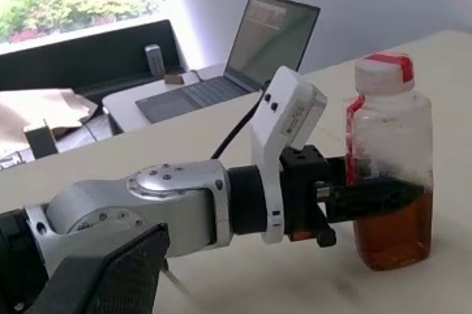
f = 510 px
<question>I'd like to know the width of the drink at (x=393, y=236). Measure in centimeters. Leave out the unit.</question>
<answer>5.8</answer>
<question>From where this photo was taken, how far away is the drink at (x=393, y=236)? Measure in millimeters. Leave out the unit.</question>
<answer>375</answer>
